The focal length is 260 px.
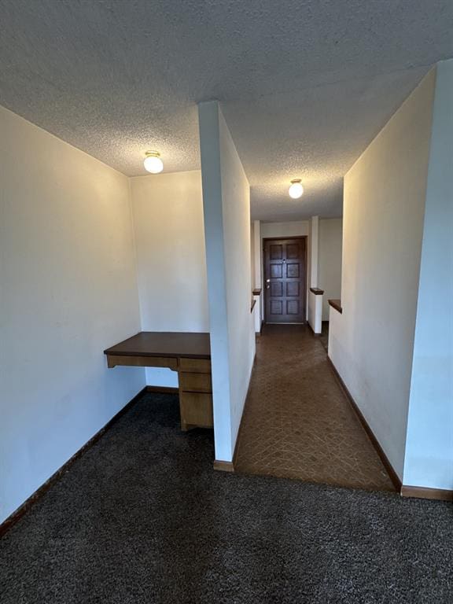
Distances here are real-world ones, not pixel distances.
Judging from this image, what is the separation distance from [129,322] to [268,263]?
164 inches

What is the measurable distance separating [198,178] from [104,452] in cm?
263

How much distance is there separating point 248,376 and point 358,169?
2498 millimetres

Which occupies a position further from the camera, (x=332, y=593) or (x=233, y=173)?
(x=233, y=173)

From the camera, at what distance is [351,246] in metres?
2.71

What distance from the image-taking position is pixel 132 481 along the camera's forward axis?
1.79 m

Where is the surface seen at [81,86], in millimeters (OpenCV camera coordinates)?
(-765, -1139, 1346)

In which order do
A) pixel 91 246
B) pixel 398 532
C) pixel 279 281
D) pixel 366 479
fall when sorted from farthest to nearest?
1. pixel 279 281
2. pixel 91 246
3. pixel 366 479
4. pixel 398 532

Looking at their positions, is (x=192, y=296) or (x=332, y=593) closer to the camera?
(x=332, y=593)

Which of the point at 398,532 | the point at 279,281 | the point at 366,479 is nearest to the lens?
the point at 398,532

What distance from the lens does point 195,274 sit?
2.73m

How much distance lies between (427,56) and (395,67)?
0.13 m

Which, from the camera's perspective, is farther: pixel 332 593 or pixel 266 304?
pixel 266 304

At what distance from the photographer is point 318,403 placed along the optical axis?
272 centimetres

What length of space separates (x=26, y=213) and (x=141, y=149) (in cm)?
100

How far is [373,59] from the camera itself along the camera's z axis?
1.22 meters

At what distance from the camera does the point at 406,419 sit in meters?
1.54

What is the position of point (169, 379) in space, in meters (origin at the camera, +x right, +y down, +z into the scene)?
(-0.67, 0.90, 2.98)

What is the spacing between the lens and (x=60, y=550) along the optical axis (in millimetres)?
1357

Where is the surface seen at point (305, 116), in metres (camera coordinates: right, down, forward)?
(0.52, -1.23, 1.69)

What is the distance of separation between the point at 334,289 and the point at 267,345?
2450mm

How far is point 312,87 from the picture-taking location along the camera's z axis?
1.42 m

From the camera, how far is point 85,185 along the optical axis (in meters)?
2.13
